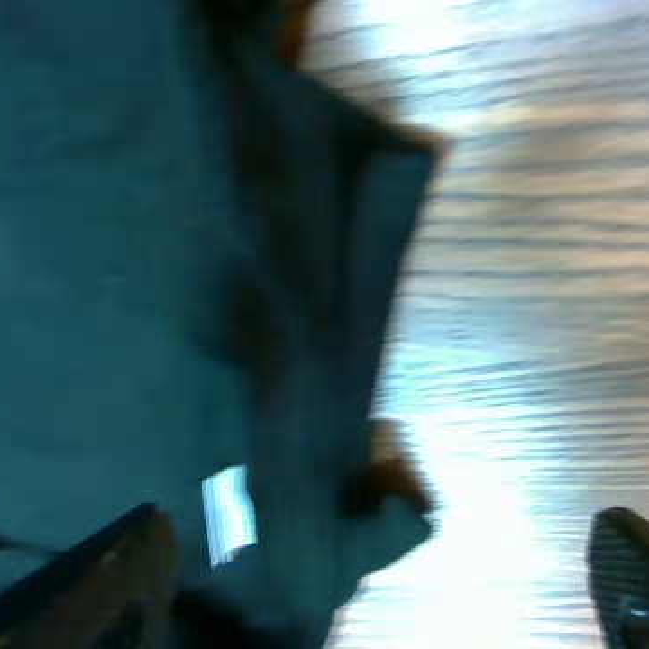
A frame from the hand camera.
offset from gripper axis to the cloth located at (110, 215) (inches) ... 3.0 to the left, 1.2 up
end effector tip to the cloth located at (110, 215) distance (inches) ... 4.8
